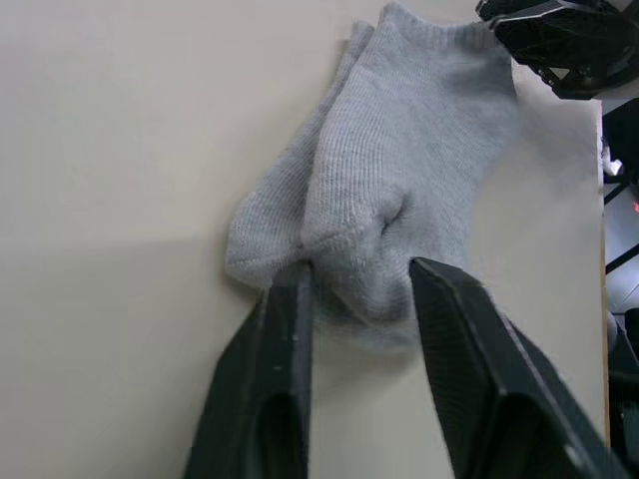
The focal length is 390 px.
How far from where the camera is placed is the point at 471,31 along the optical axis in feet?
0.596

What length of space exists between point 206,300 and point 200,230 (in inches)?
0.76

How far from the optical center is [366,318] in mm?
101

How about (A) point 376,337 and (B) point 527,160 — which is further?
(B) point 527,160

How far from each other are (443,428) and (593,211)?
20.5 cm

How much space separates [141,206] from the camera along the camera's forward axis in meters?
0.101

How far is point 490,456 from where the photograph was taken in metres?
0.062

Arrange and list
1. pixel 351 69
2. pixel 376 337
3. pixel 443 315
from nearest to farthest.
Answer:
pixel 443 315
pixel 376 337
pixel 351 69

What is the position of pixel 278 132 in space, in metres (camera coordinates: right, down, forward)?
(-0.014, -0.035, 0.129)

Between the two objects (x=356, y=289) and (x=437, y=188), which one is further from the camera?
(x=437, y=188)

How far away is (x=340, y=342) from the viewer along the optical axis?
0.347 ft

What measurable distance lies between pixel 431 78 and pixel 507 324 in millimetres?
143

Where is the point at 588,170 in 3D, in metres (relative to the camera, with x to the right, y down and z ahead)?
(0.163, -0.041, 0.235)

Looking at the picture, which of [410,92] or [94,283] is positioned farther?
[410,92]

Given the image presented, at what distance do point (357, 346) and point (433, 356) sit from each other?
3.0cm

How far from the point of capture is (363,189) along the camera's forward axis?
0.302ft

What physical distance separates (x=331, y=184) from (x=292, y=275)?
2.6cm

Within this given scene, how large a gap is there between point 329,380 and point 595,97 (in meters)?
0.215

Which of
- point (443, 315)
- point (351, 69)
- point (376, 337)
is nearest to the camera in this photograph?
point (443, 315)

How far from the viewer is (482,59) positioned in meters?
0.184

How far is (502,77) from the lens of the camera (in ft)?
0.619

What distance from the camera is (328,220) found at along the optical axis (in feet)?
0.286

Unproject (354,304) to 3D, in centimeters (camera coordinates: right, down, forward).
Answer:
(0.9, 1.7, 9.7)
